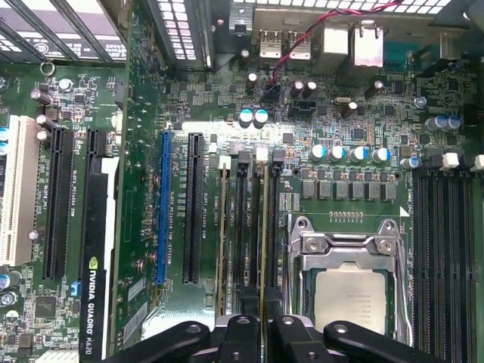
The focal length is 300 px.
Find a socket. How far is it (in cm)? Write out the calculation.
Position in the image: (349, 284)
Edges: (289, 273), (403, 276)
Span in the image = sqrt((403 - 289)^2 + (276 - 273)^2) = 114 px
Actual span ≈ 7.2 cm
Depth = focal length * actual span / span in the image = 300 * 7.2 / 114 = 18.9 cm
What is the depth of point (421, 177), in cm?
18.7
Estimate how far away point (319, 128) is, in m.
0.192
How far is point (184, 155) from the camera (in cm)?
18.7
